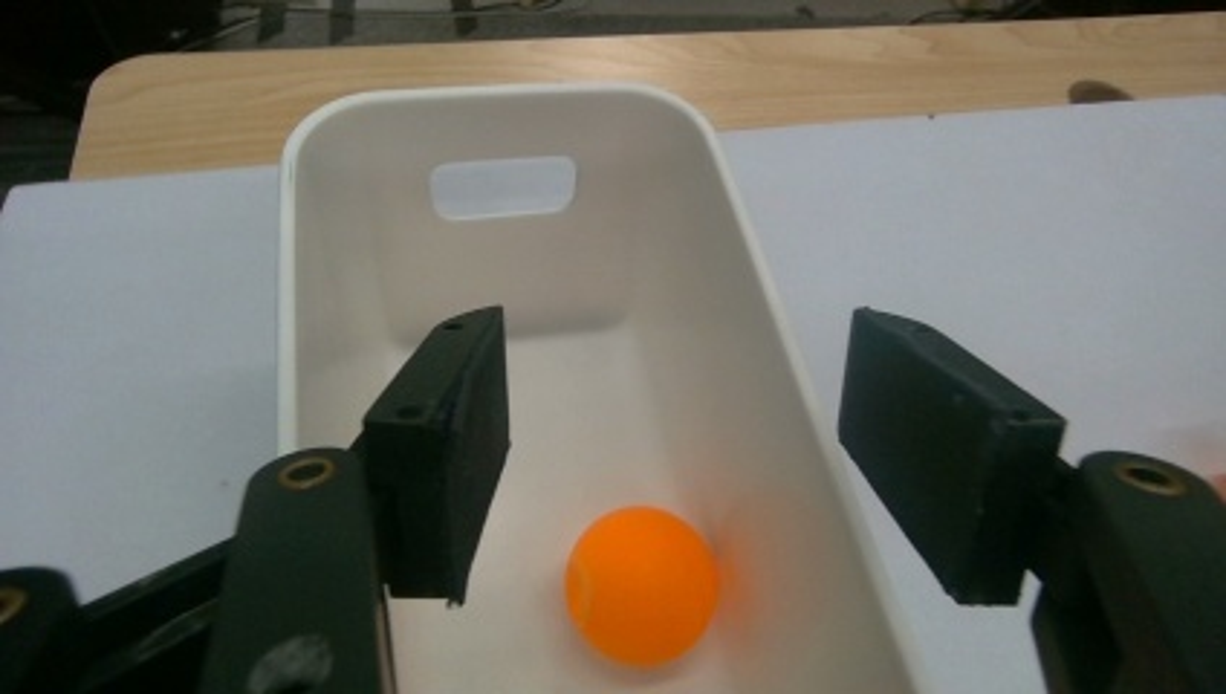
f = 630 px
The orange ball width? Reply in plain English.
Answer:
The orange ball measures 42mm across.
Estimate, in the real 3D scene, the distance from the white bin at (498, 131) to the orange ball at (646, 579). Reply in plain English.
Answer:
The direct distance between the white bin and the orange ball works out to 125mm.
